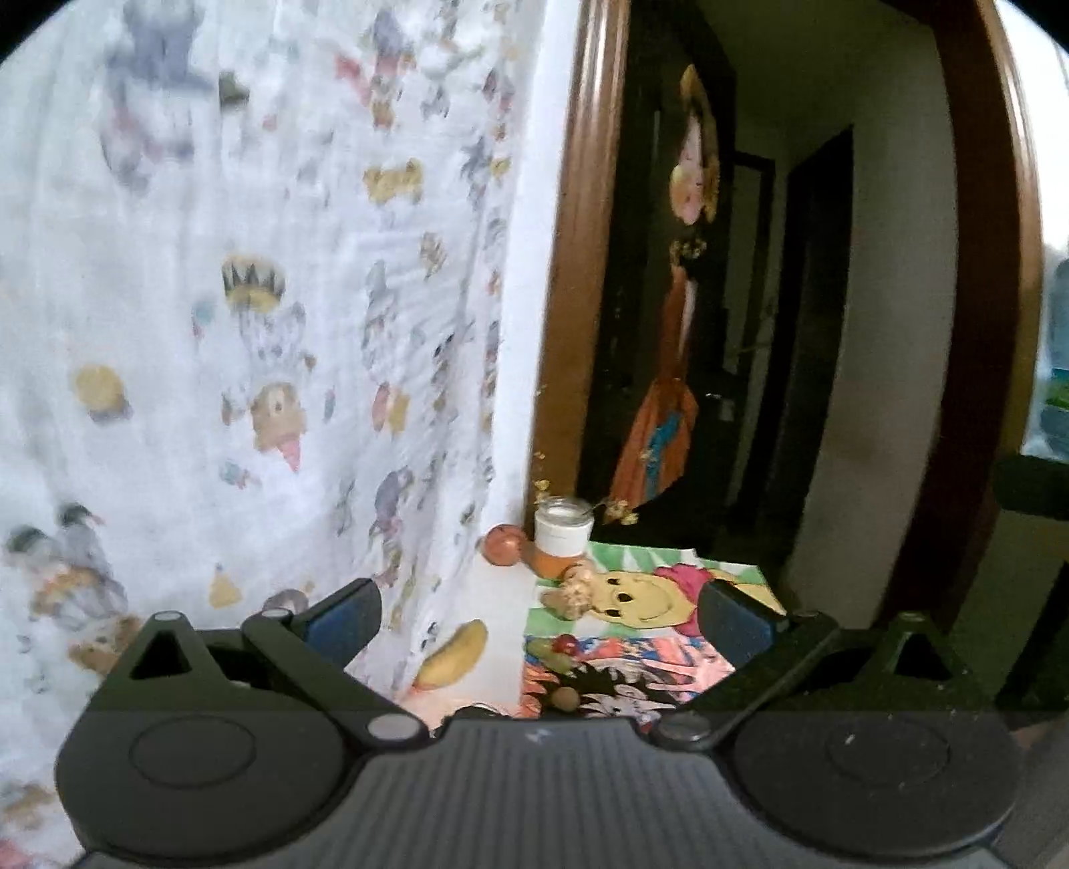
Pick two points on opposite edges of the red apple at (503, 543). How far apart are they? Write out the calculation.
Physical size: about 6.3 cm
Edges: (503, 524), (503, 566)
Apparent size = 566 - 524 = 42 px
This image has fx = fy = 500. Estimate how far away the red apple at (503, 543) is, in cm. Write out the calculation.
Depth = focal length * physical size / apparent size = 500 * 6.3 / 42 = 75.0 cm
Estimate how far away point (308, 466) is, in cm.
20.2
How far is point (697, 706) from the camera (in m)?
0.06
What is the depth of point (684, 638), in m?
0.58
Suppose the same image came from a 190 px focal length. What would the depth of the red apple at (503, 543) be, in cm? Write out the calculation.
Depth = focal length * physical size / apparent size = 190 * 6.3 / 42 = 28.5 cm
